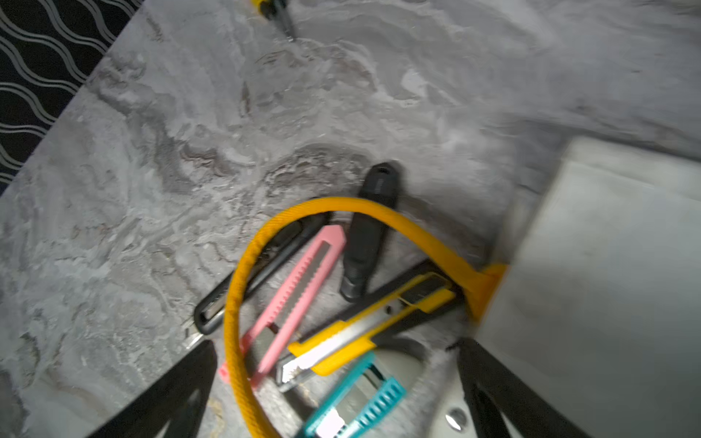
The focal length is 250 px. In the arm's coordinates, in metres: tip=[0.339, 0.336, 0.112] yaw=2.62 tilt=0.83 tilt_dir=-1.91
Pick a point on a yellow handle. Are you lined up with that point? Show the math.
Yellow handle: pixel (478, 283)
Going straight down, the gripper lands at: (365, 335)
Error right in the image ≈ 0.072 m
Error up in the image ≈ 0.030 m
Image right, in the arm's axes = (cos(yaw), sin(yaw)) = (cos(2.62), sin(2.62)) = (-0.867, 0.498)
Image up, in the arm's axes = (-sin(yaw), cos(yaw)) = (-0.498, -0.867)
Move = error right · image right + error up · image up = 0.072 · (-0.867, 0.498) + 0.030 · (-0.498, -0.867) = (-0.077, 0.010) m
Goal = tip + move = (0.339, 0.336) + (-0.077, 0.010) = (0.262, 0.346) m
Distance to move = √((-0.077)² + 0.010²) = 0.078 m
Lined up (within 0.02 m)? 0.078 ≥ 0.02, so no
